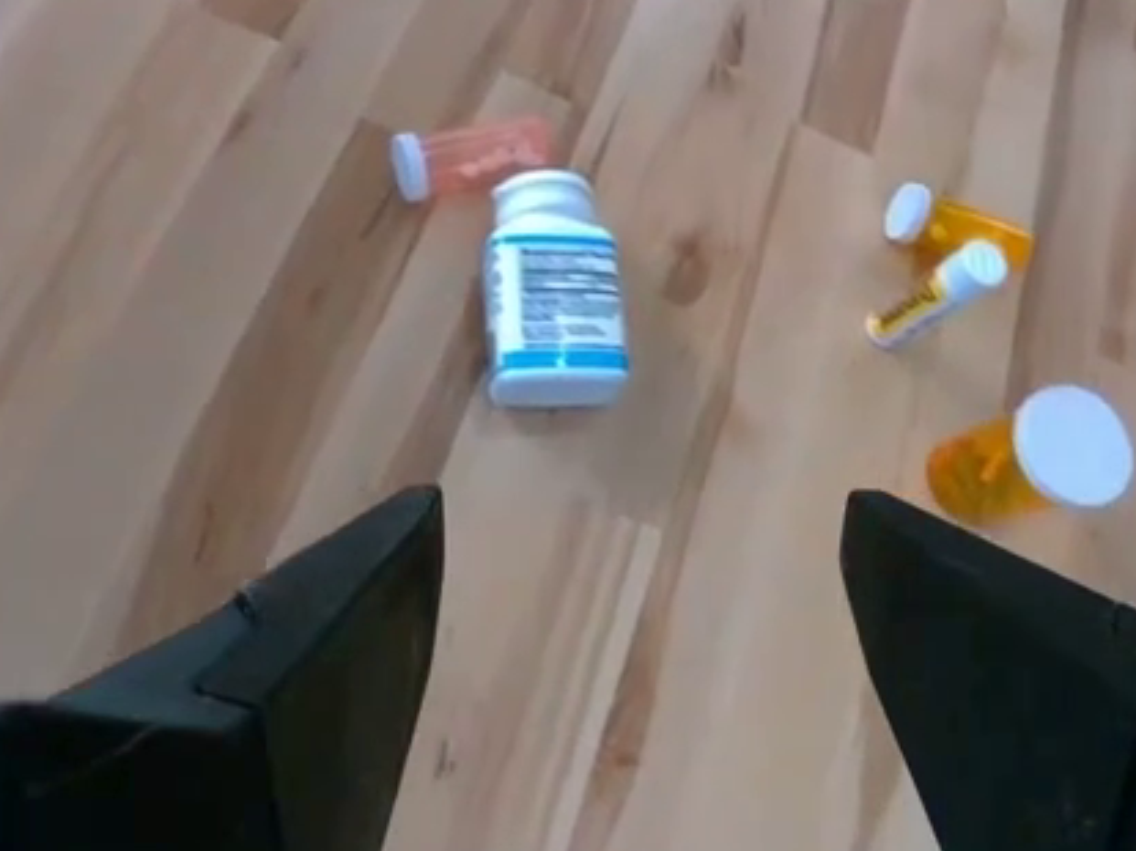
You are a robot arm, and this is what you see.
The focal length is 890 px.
the white-capped medicine bottle located at (552,273) span (mm) = 89
the white-capped medicine bottle located at (552,273) breadth (mm) = 48
dist the small white-capped bottle located at (967,275) to the orange bottle located at (448,163) (mm) = 206
the white-capped medicine bottle located at (552,273) camera range (mm) = 324
